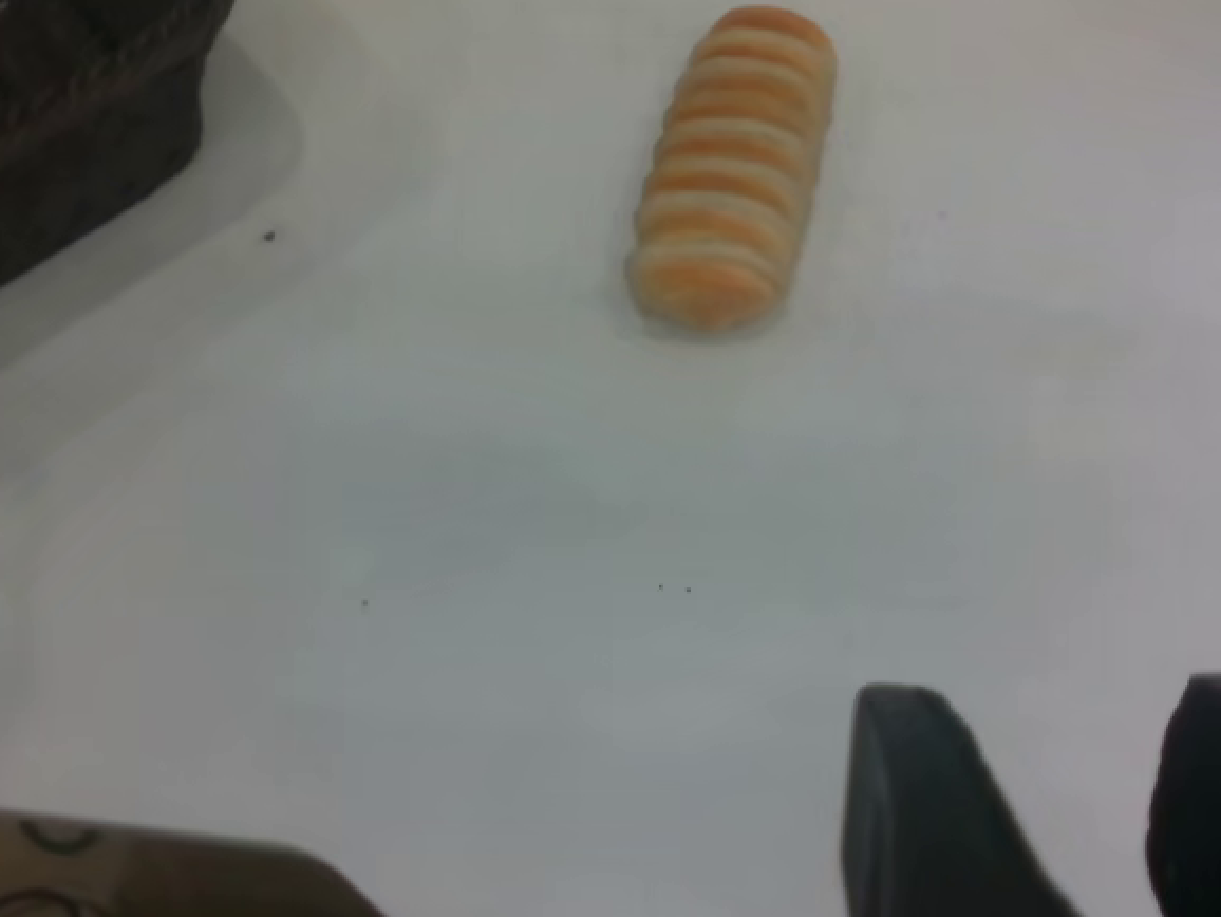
is the bread over 2.6 cm wide
Yes or no?
yes
Need the bread's length.
13.4 cm
How far does the camera sit from the basket?
52.6 cm
